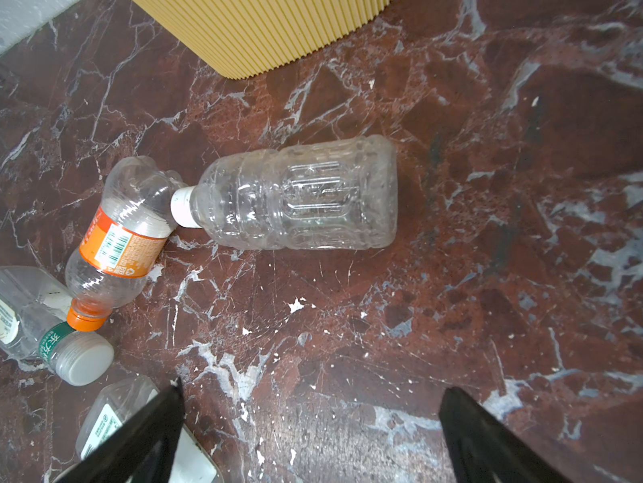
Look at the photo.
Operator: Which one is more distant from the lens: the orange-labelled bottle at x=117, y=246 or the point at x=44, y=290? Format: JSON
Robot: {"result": "point at x=44, y=290"}
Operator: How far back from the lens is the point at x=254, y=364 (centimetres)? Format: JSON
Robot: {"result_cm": 21.3}
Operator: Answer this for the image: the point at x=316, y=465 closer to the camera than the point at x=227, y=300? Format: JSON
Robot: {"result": true}
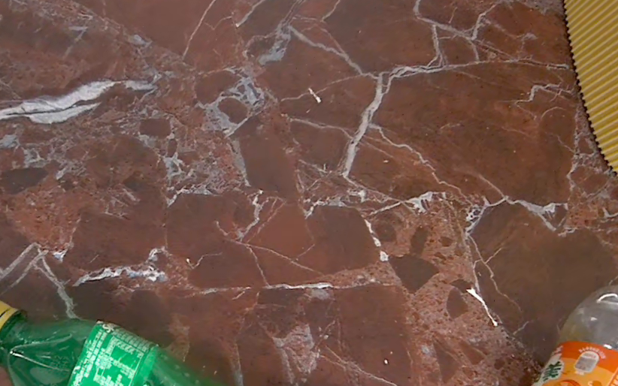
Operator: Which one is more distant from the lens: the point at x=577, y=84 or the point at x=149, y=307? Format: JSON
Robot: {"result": "point at x=577, y=84"}
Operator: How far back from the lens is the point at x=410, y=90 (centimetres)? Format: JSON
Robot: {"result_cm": 39.6}
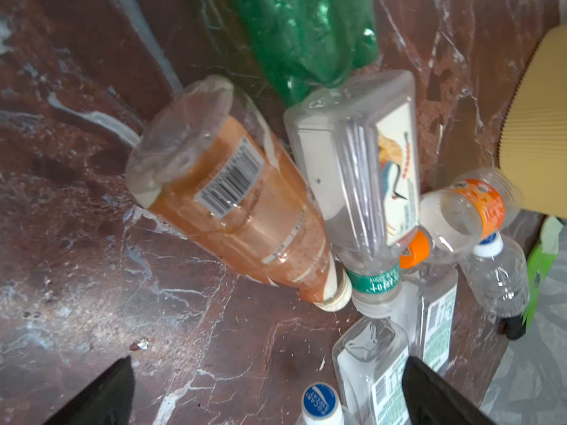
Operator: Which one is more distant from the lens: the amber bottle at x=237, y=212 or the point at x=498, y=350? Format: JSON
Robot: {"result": "point at x=498, y=350"}
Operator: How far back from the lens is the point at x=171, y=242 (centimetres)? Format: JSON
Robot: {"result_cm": 14.8}
